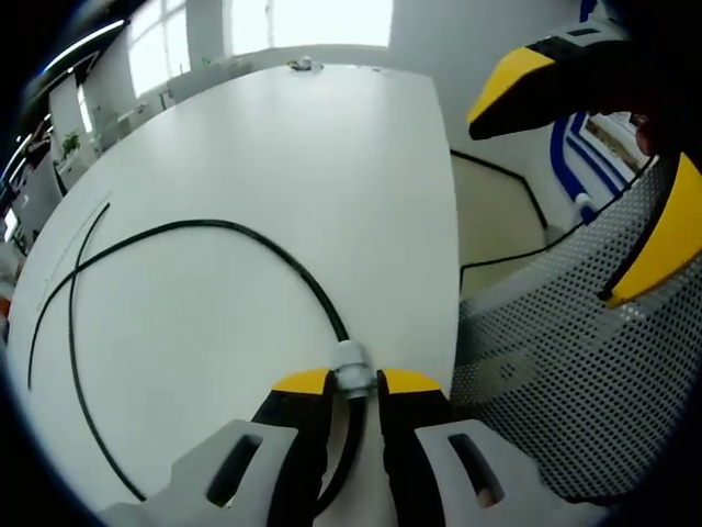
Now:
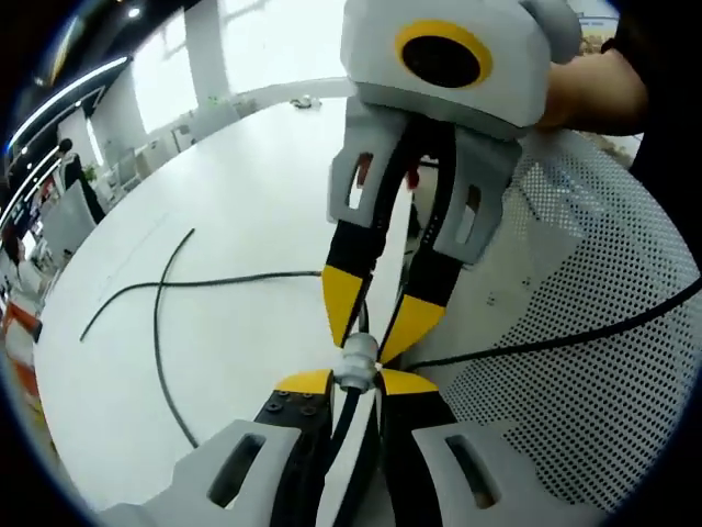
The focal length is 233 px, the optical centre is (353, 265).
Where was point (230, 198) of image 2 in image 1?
[180, 171]
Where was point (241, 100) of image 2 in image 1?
[236, 63]
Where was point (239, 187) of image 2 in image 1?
[196, 155]
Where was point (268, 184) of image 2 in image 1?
[233, 151]
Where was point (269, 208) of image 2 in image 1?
[224, 188]
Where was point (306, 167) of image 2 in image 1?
[292, 128]
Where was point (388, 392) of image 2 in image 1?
on the gripper
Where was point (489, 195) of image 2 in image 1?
moved
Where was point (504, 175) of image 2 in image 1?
moved
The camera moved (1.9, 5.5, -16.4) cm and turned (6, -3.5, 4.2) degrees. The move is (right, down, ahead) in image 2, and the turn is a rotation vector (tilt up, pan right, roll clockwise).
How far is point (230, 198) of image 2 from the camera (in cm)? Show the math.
Same point in image 1: (180, 171)
Lens distortion: too large to triangulate
Depth by eye ≈ 44.5 cm
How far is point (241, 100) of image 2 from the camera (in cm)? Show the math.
Same point in image 1: (236, 63)
Lens distortion: too large to triangulate
Depth by eye ≈ 182.6 cm
